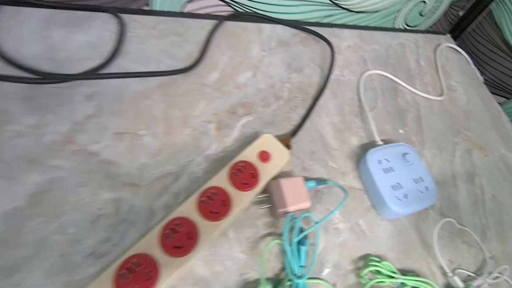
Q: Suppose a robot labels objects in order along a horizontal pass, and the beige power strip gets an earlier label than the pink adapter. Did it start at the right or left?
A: left
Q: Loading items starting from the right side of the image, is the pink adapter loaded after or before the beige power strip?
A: before
